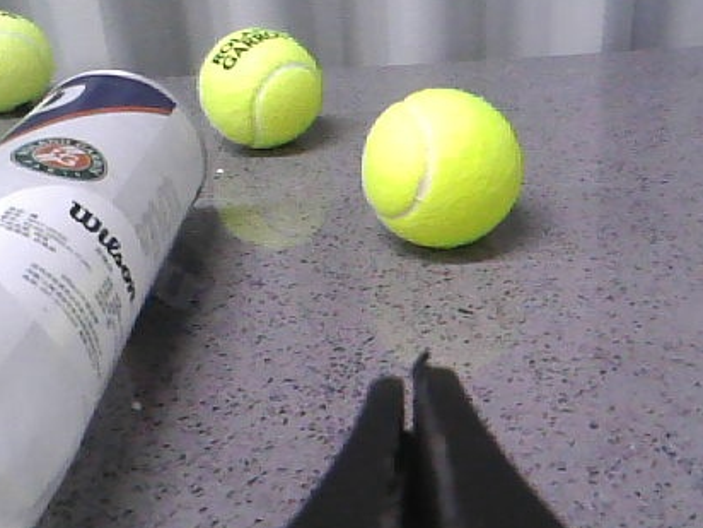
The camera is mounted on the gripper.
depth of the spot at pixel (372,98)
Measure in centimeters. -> About 55.2cm from the camera.
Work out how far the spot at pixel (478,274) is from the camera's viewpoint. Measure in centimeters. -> 32.3cm.
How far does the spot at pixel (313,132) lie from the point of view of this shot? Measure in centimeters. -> The spot at pixel (313,132) sits about 49.0cm away.
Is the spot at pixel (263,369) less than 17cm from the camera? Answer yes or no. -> no
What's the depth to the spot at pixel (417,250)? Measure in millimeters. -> Maybe 346mm.
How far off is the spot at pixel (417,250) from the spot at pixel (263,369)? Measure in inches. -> My estimate is 3.7in.
